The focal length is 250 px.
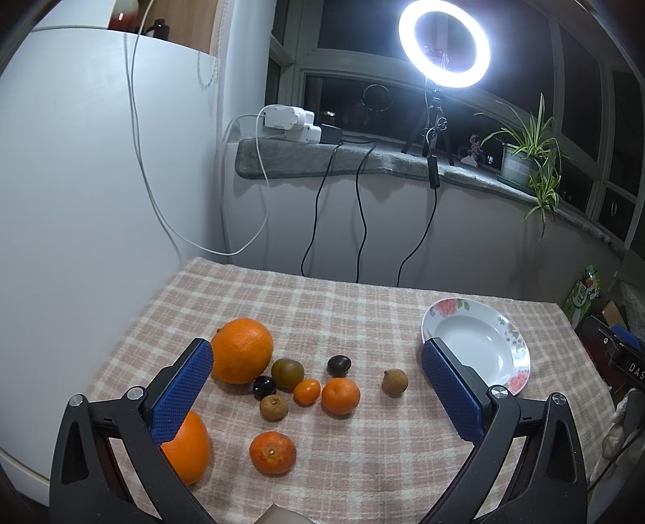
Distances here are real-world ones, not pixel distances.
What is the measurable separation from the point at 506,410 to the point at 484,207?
57.1cm

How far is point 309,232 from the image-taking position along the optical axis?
0.563 meters

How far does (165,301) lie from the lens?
1.043 ft

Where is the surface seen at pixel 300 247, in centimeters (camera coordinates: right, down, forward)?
(-3.9, -4.8, 58.5)

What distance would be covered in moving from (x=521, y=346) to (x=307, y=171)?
49.3 centimetres

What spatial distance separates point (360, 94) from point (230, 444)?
4.362ft

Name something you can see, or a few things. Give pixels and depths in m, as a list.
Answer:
- fruit [282, 383]: 0.230 m

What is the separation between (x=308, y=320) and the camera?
323 millimetres

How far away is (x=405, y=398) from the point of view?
0.761 feet

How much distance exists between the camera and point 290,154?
18.23 inches

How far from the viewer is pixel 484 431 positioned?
5.0 cm

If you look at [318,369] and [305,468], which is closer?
[305,468]

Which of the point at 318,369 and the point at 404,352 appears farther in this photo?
the point at 404,352

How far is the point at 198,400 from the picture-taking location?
8.08 inches

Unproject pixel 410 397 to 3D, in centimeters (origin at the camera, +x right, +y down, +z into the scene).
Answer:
(10.3, 14.3, 23.4)

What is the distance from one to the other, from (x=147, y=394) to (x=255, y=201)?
515 millimetres

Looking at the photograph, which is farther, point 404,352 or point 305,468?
point 404,352

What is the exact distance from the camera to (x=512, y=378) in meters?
0.218
